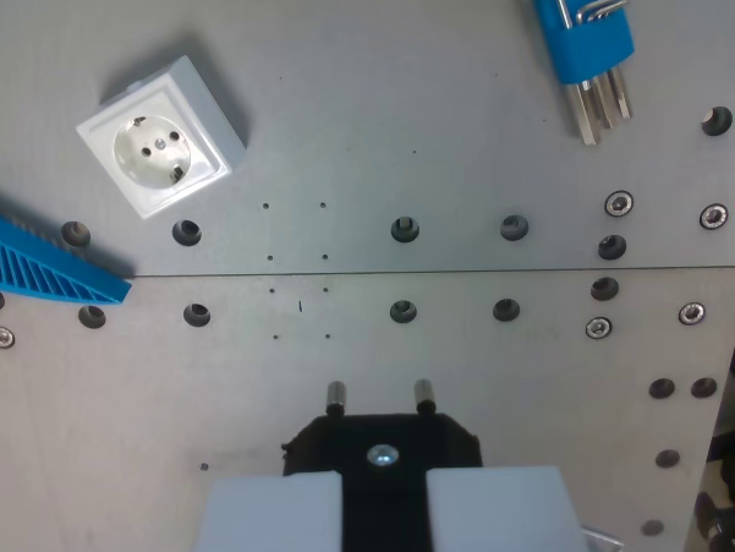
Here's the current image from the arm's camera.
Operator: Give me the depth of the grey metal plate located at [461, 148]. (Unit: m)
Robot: Roughly 0.45 m from the viewpoint.
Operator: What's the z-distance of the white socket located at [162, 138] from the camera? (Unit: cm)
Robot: That's 41 cm.
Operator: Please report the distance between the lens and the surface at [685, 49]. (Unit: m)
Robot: About 0.43 m.
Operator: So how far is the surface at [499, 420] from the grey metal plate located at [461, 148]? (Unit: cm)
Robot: I get 21 cm.
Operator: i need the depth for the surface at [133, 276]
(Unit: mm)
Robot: Roughly 488 mm from the viewpoint.
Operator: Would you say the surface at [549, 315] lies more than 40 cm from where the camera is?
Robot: yes
